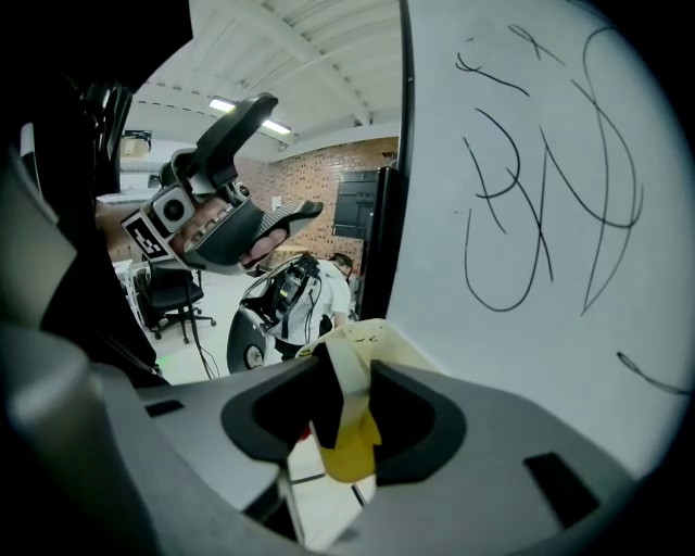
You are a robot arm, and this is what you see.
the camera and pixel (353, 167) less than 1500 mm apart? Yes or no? No.
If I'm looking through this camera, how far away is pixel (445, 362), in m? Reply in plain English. In this image, the depth of pixel (445, 362) is roughly 0.107 m.
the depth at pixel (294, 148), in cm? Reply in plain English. Seen from the camera, pixel (294, 148) lies at a depth of 264.2 cm.
